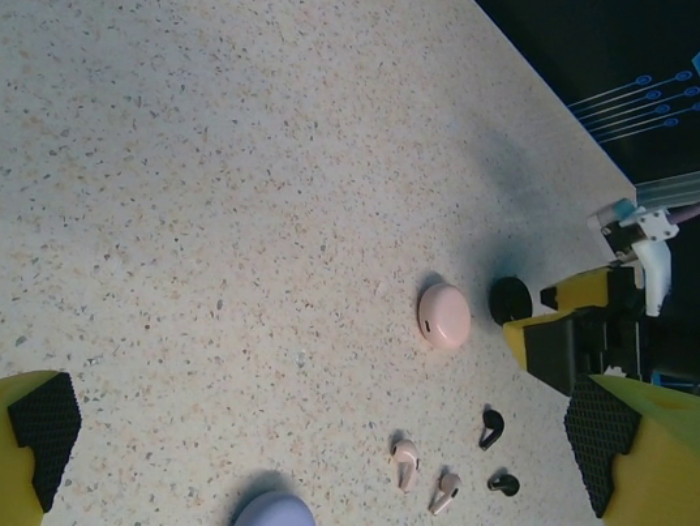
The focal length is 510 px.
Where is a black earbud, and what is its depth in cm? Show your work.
Position in the image: (492, 420)
Opposite edges: (489, 446), (495, 412)
Apparent size = sqrt((495 - 489)**2 + (446 - 412)**2) = 35 px
True size ~ 2.8 cm
Depth = focal length * true size / apparent size = 510 * 2.8 / 35 = 40.8 cm
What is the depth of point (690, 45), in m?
0.592
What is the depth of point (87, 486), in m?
0.212
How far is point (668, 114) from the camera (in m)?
0.703
